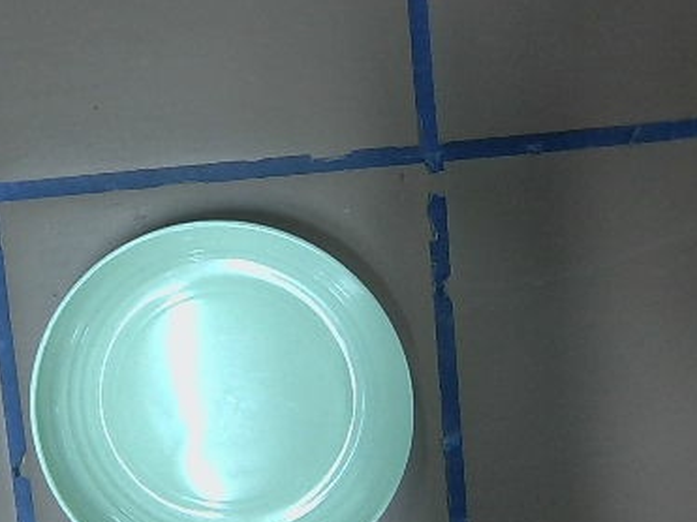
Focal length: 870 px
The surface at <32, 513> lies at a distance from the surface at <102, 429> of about 3 inches.
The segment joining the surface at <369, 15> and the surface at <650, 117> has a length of 6 inches.
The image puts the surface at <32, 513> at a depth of 19 inches.
